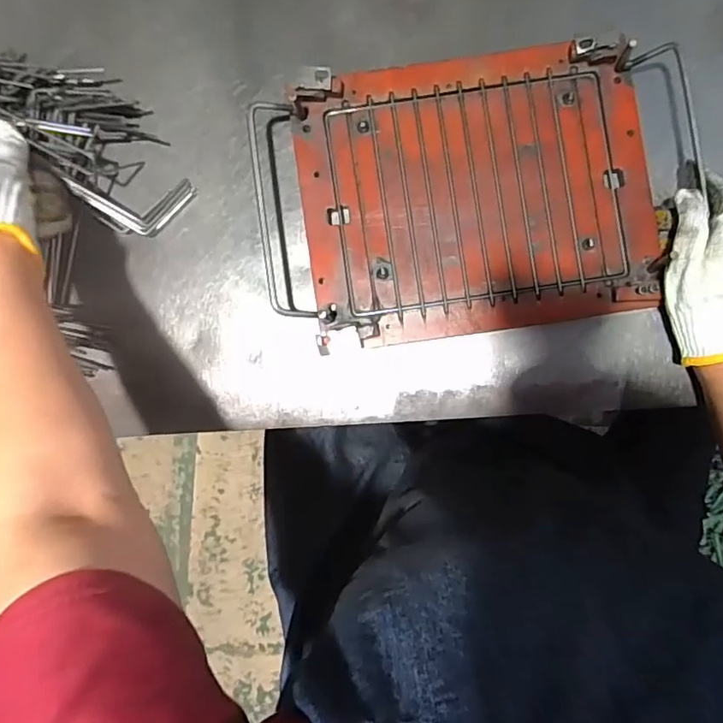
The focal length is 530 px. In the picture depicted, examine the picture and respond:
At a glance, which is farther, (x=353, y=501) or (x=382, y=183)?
(x=353, y=501)

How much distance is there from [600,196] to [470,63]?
164mm

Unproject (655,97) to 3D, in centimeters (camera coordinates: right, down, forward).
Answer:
(27.0, -24.1, 45.0)

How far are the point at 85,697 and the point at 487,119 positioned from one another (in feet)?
1.53

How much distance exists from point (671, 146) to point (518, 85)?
14.8 cm

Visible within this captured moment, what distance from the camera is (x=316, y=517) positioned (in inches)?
21.44

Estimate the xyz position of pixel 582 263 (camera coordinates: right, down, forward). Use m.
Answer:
(0.193, -0.085, 0.437)

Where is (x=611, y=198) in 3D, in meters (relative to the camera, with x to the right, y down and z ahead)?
(0.221, -0.143, 0.439)

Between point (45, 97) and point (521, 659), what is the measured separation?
0.56 metres

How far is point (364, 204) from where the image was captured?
0.47 meters

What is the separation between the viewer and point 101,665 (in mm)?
227

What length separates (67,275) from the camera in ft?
1.68

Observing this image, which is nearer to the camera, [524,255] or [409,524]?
[409,524]

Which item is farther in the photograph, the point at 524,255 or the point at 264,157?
the point at 264,157

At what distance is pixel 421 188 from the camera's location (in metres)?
0.46

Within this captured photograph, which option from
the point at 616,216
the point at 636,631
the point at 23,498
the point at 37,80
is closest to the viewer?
the point at 636,631

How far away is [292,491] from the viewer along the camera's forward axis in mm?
578

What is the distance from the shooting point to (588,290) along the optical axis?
1.437ft

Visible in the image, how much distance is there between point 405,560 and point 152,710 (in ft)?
0.44

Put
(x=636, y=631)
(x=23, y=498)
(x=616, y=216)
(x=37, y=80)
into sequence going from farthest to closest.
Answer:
1. (x=37, y=80)
2. (x=616, y=216)
3. (x=23, y=498)
4. (x=636, y=631)

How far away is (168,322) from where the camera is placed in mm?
505

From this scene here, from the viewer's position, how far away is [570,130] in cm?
44.2

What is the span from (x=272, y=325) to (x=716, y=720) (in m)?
0.41
